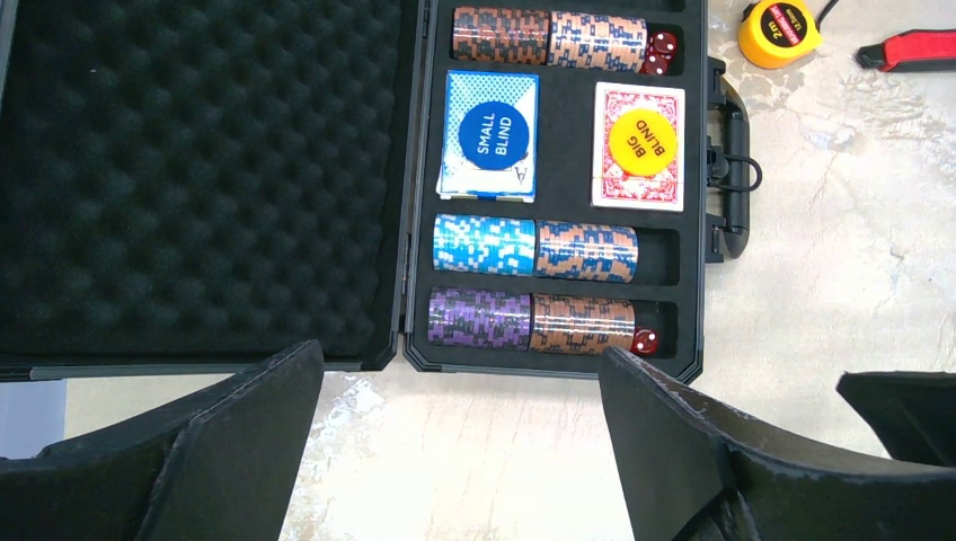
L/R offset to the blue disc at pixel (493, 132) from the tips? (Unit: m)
Close to 0.014 m to the right.

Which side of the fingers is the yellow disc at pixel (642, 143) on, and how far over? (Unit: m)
About 0.118 m to the right.

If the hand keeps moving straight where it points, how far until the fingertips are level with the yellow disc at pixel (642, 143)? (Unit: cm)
The yellow disc at pixel (642, 143): 21.5 cm.

